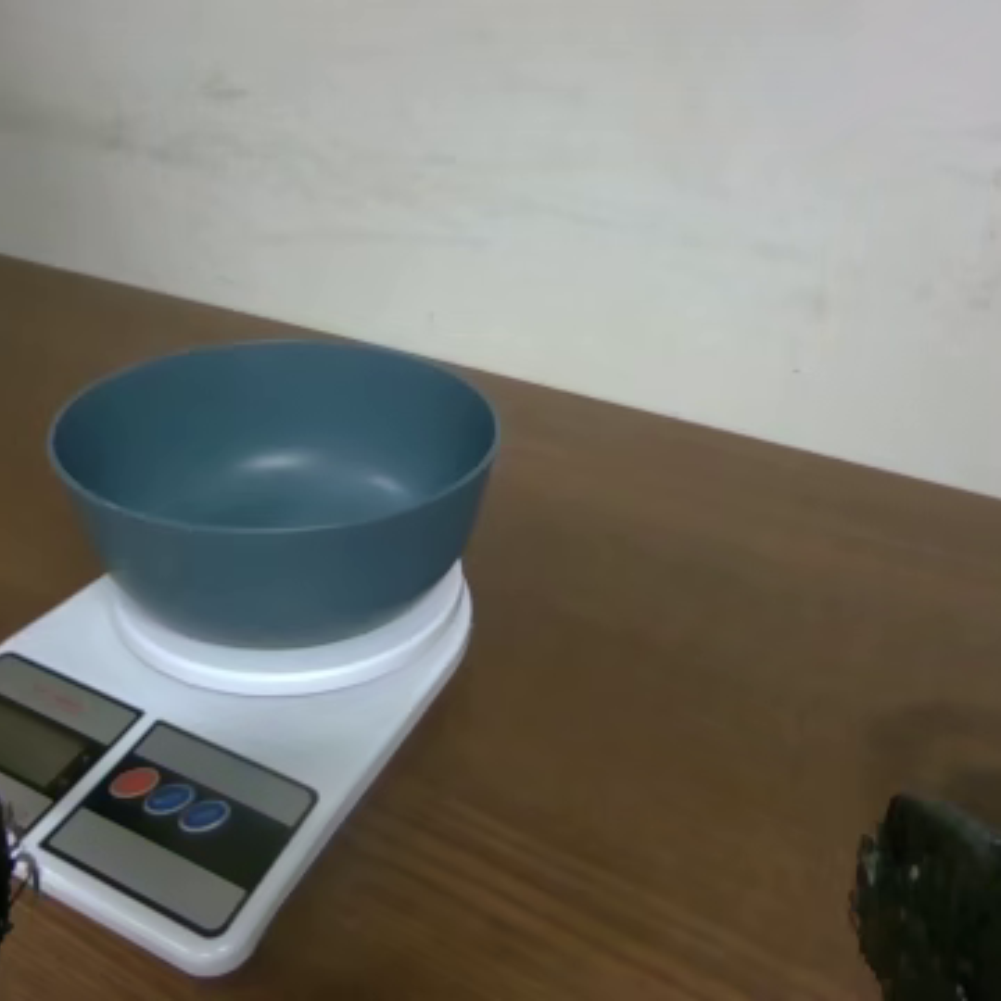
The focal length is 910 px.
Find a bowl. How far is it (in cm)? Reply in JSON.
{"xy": [273, 462], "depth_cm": 42.4}
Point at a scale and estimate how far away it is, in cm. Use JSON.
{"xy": [182, 754], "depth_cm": 30.4}
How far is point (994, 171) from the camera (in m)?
0.492
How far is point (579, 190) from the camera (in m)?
0.597
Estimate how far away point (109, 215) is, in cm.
78.4
